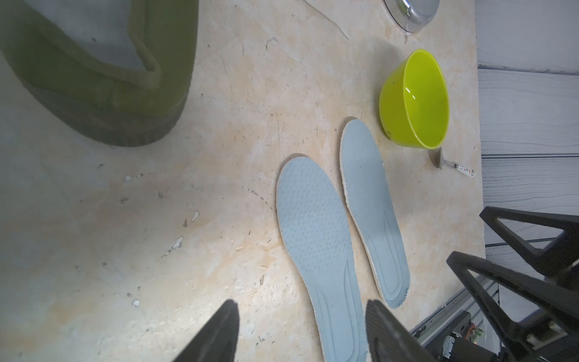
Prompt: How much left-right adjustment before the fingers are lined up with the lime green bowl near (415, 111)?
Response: The left/right displacement of the lime green bowl near (415, 111) relative to the tool tip is 17.5 cm right.

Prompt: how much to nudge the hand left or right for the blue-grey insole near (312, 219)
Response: The lateral offset of the blue-grey insole near (312, 219) from the gripper fingertips is 1.9 cm right.

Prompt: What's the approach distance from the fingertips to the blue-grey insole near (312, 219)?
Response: For the fingertips to be even with the blue-grey insole near (312, 219), the arm must advance 11.2 cm.

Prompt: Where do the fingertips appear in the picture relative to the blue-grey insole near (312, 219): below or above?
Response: In the picture, the fingertips are below the blue-grey insole near (312, 219).

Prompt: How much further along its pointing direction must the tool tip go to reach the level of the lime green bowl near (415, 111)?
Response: For the fingertips to be even with the lime green bowl near (415, 111), the arm must advance 24.7 cm.

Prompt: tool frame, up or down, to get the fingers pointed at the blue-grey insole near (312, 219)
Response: For pointing at the blue-grey insole near (312, 219), the required vertical shift in gripper coordinates is down.

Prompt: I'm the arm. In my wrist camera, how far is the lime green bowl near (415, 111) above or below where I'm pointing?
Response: To bring the jaws onto the lime green bowl near (415, 111) vertically in the wrist view, the gripper should travel 5.0 cm up.

